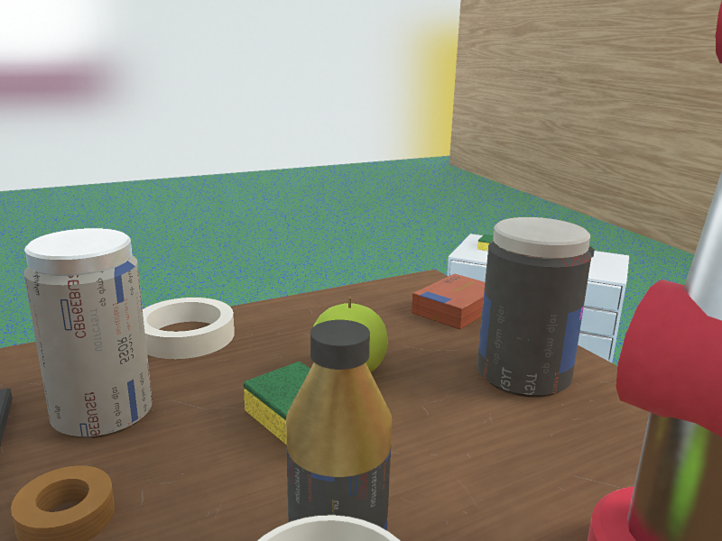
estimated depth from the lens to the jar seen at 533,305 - 20.9 inches
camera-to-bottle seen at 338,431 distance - 12.0 inches
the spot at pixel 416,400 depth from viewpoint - 22.0 inches
